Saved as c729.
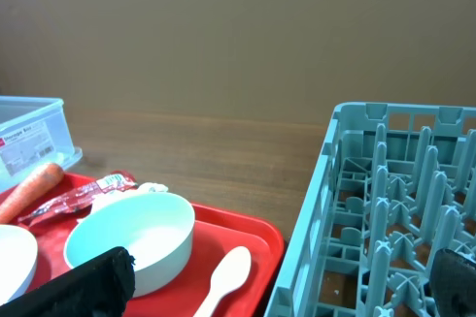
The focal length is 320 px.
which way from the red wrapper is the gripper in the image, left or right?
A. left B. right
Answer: B
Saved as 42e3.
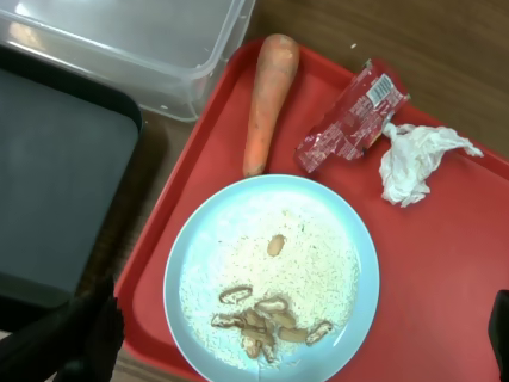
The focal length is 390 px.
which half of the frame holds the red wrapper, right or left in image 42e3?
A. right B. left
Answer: A
